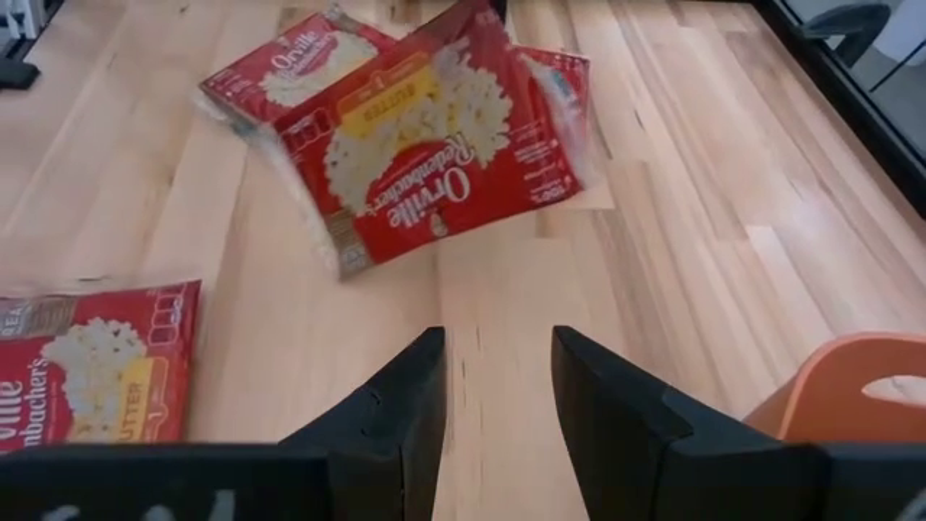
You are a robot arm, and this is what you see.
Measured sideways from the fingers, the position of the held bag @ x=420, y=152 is 3.2 centimeters left.
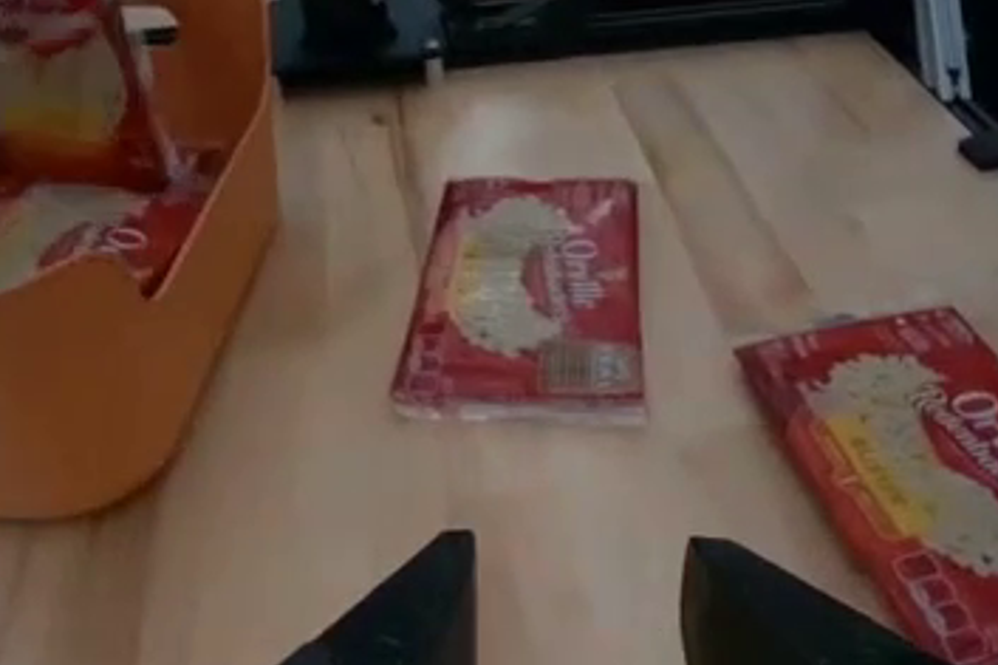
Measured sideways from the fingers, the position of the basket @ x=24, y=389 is 16.4 centimeters left.
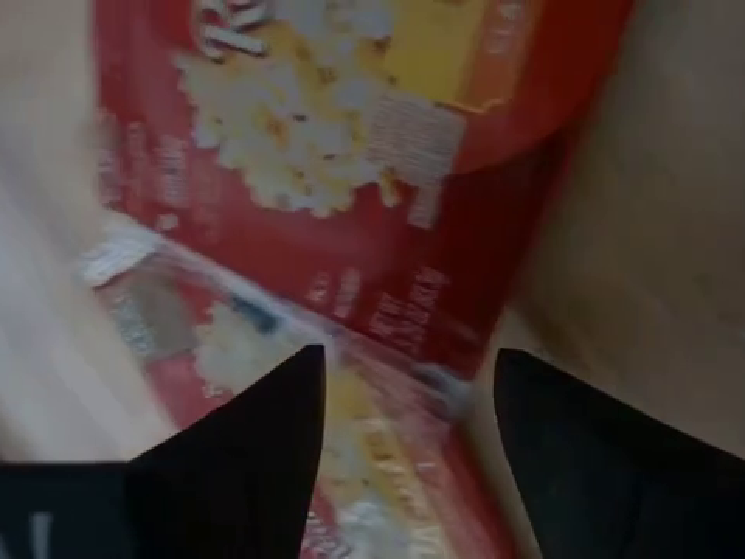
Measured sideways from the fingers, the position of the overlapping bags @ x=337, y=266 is 1.7 centimeters left.
